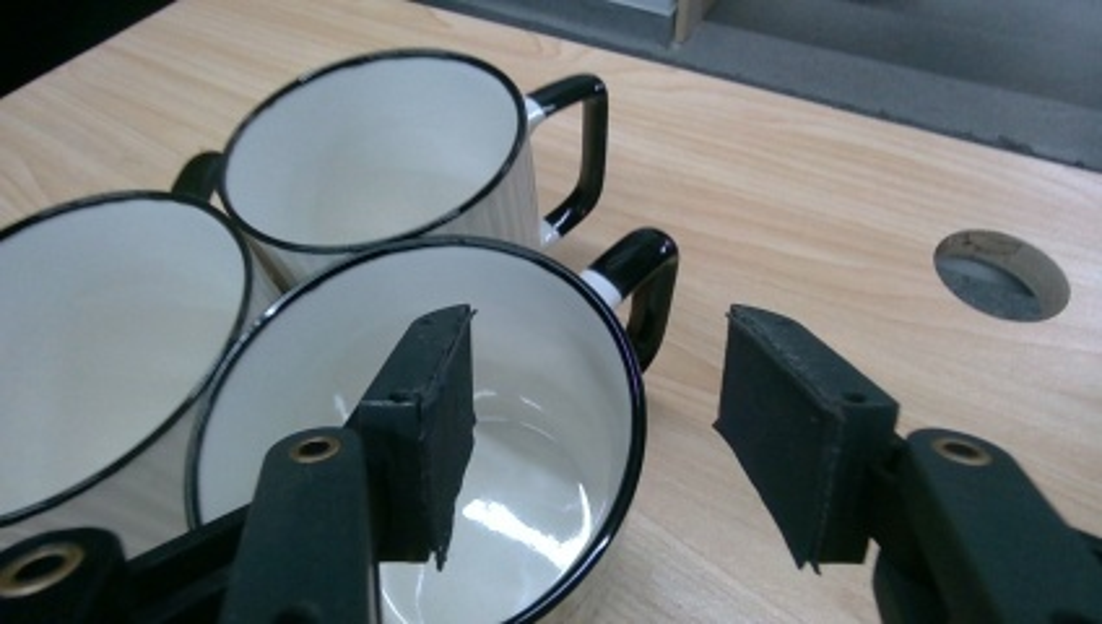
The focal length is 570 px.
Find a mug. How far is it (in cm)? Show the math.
Position in the image: (380, 154)
Edge pixels: (217, 187), (608, 126)
Size in the image = sqrt((608 - 217)**2 + (187 - 126)**2) = 396 px
True size ~ 12.9 cm
Depth = focal length * true size / size in the image = 570 * 12.9 / 396 = 18.6 cm
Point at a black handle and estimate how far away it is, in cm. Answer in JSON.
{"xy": [575, 89], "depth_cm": 19.0}
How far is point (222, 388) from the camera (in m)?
0.114
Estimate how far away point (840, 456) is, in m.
0.069
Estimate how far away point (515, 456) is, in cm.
19.7
